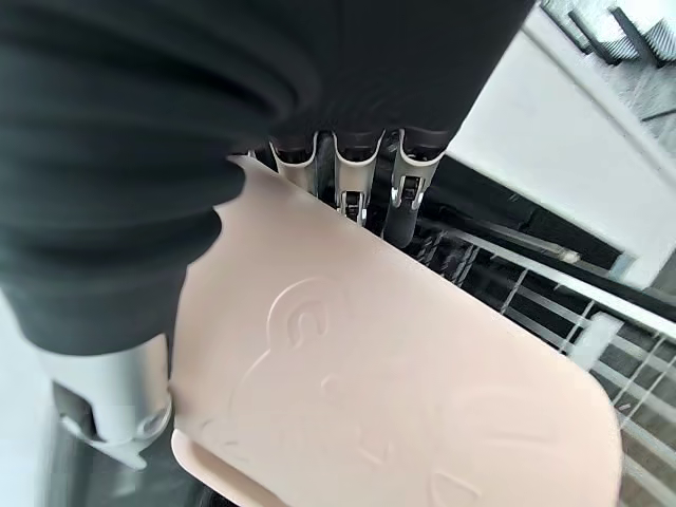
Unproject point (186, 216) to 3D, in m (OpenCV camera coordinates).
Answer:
(-0.022, -0.009, 0.055)

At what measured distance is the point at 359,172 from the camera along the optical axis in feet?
0.434

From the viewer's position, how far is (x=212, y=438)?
0.330 ft

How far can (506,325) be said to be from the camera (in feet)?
0.387

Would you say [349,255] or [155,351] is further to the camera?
[349,255]

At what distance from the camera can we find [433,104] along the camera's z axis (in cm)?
7.9

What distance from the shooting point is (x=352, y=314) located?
10.6 cm

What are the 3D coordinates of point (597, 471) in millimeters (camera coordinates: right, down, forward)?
(97, 70, 117)

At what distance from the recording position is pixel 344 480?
11.3 cm

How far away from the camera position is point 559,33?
0.751 ft

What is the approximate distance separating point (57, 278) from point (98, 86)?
26mm

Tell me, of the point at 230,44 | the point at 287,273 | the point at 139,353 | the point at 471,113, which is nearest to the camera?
the point at 230,44

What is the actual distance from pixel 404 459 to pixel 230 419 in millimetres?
60

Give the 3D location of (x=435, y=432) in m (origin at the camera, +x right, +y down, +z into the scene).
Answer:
(0.039, 0.054, 0.113)

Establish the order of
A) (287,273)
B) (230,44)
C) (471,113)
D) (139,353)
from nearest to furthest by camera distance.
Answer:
(230,44) < (139,353) < (287,273) < (471,113)

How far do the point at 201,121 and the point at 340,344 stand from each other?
7.7cm

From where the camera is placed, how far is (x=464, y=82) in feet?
0.244

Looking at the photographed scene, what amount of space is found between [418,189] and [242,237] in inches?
2.99

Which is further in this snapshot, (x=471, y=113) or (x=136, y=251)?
(x=471, y=113)

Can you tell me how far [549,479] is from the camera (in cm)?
11.7

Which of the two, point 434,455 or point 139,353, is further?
point 434,455

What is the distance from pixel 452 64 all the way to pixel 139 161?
0.061 metres

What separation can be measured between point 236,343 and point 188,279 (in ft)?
0.077
